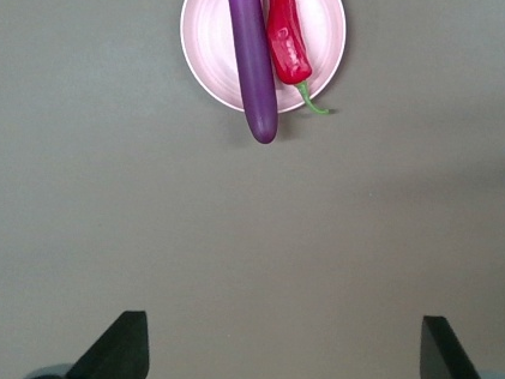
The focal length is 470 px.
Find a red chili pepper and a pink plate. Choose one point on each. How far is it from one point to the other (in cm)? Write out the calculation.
Red chili pepper: at (284, 36), depth ~ 53.1 cm
Pink plate: at (205, 17), depth ~ 56.6 cm
Offset in the image plane ~ 10.5 cm
Depth offset = 56.6 - 53.1 = 3.5 cm
Total distance = sqrt(offset in the image plane**2 + depth offset**2) = sqrt(10.5**2 + 3.5**2) = 11.1 cm
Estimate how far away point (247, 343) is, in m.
0.652
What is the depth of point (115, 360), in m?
0.127
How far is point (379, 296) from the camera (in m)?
0.637
